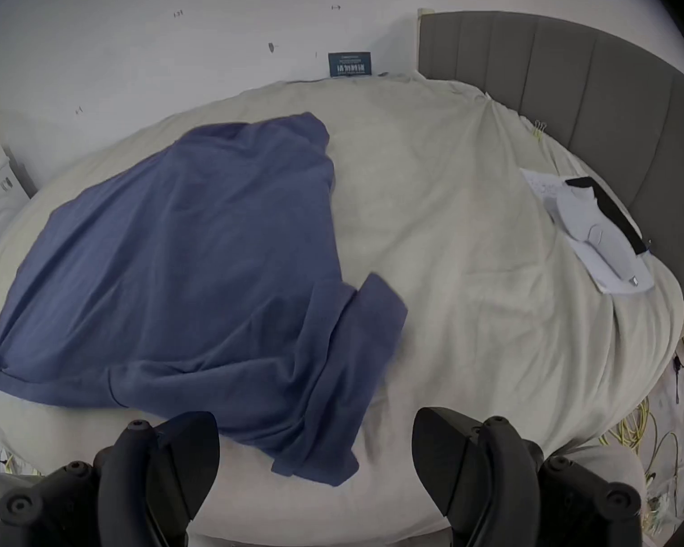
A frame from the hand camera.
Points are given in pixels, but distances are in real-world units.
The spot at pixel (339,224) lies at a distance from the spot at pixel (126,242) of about 9.5 in.
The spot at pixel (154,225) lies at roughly 9.1 in from the camera.
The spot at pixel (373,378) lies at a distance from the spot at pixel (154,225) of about 10.7 in.
